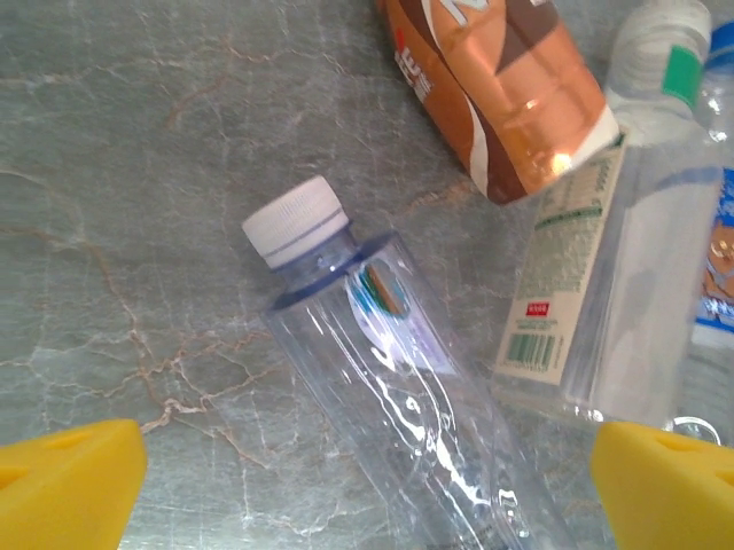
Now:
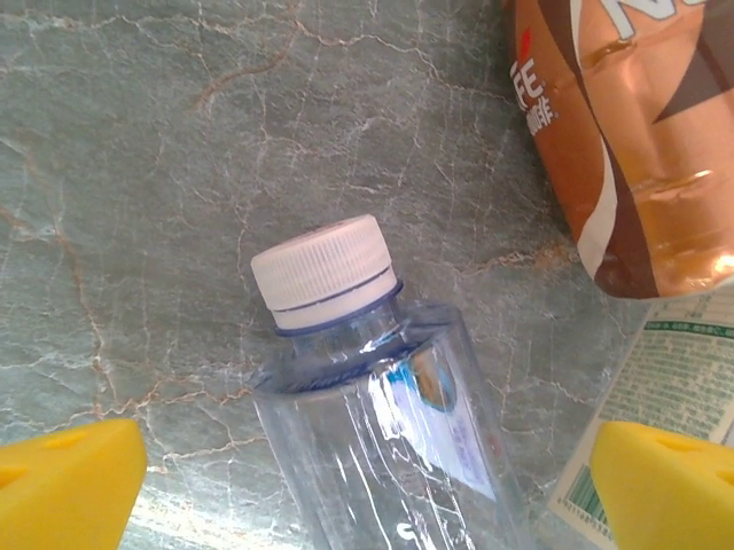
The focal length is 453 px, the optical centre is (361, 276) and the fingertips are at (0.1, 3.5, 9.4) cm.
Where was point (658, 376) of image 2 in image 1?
[546, 256]
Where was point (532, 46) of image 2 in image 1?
[405, 38]
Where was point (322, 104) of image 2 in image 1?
[262, 107]
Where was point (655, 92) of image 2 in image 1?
[490, 57]
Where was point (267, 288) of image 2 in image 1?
[257, 240]
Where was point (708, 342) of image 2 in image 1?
[571, 223]
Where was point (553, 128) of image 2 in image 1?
[433, 94]
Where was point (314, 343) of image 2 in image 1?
[300, 274]
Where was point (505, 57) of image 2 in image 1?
[389, 49]
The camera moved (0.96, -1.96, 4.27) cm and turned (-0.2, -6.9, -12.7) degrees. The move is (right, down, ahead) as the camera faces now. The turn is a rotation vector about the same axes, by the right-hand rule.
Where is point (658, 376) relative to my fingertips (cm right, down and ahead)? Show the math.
In image 1: (546, 256)
Lens distortion: small
Without the rotation = (546, 256) rotated by (0.2, 6.9, 12.7) degrees = (613, 303)
Shift in y = 303 − 376 = -73 px
Pixels from centre = 303 − 276 = 27 px
Depth = (focal length × move down − pixels from centre × move ahead) ÷ shift = (453 × (-1.96) − 27 × 4.27) ÷ (-73) = (-887.88 − 115.29) ÷ (-73) = -1003.17 ÷ (-73) = 13.7 cm
Right of the camera = (x − centre x) × depth ÷ focal length = (658 − 361) × 13.7 ÷ 453 = 9.0 cm
Down from the camera = (y − centre y) × depth ÷ focal length = (376 − 276) × 13.7 ÷ 453 = 3.0 cm
From the fingertips = (right, down, depth) − fingertips = (9.0, 3.0, 13.7) − (0.1, 3.5, 9.4) = (8.9, -0.5, 4.3) cm
Between the fingers? no
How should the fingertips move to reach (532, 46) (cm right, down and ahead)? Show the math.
In image 1: (405, 38)
Lens distortion: small
Without the rotation = (405, 38) rotated by (0.2, 6.9, 12.7) degrees = (514, 52)
Shift in x = 514 − 532 = -18 px
Pixels from centre = 514 − 361 = 153 px
Depth = (focal length × move right − pixels from centre × move ahead) ÷ shift = (453 × 0.96 − 153 × 4.27) ÷ (-18) = (434.88 − 653.31) ÷ (-18) = -218.43 ÷ (-18) = 12.1 cm
Right of the camera = (x − centre x) × depth ÷ focal length = (532 − 361) × 12.1 ÷ 453 = 4.6 cm
Down from the camera = (y − centre y) × depth ÷ focal length = (46 − 276) × 12.1 ÷ 453 = -6.1 cm
From the fingertips = (right, down, depth) − fingertips = (4.6, -6.1, 12.1) − (0.1, 3.5, 9.4) = (4.5, -9.6, 2.7) cm
Between the fingers? no
